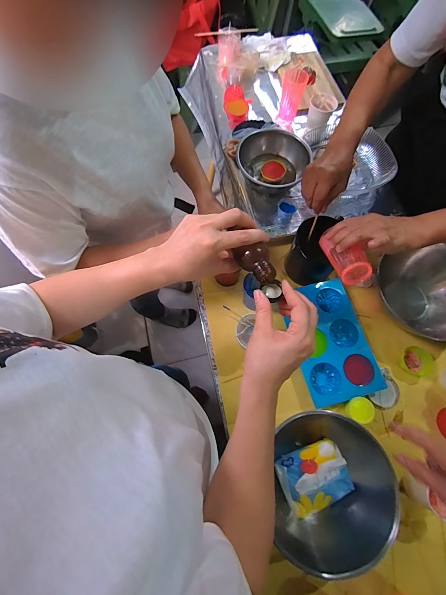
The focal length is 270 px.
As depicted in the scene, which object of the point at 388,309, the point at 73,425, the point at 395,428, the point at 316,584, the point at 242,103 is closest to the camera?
the point at 73,425

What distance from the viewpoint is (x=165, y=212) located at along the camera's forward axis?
58.5 centimetres

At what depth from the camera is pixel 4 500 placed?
0.505 feet

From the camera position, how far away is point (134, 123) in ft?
1.51

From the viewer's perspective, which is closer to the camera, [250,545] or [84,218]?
[250,545]

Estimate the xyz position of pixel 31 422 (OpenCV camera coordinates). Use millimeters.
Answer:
(-133, 87, 190)

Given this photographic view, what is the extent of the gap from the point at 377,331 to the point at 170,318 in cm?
94.1

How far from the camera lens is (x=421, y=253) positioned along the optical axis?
0.62 m

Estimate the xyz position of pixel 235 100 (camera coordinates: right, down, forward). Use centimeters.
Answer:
(3.8, -60.2, 83.7)

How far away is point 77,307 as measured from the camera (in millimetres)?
362

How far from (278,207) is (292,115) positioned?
358mm

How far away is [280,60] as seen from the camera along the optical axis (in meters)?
0.90

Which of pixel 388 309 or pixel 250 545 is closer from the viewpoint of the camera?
pixel 250 545

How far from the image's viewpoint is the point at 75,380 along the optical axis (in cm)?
23.1

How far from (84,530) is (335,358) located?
0.54 meters

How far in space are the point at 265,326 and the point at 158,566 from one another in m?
0.22

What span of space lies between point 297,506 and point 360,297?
464 millimetres

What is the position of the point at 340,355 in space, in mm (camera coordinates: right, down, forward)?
(256, 125, 596)

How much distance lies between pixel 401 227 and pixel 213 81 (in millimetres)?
792

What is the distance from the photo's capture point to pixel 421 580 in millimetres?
476

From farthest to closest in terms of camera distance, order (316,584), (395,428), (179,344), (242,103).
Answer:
(179,344), (242,103), (316,584), (395,428)

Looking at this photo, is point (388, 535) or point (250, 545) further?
point (388, 535)

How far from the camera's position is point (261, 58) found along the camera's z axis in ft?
2.85
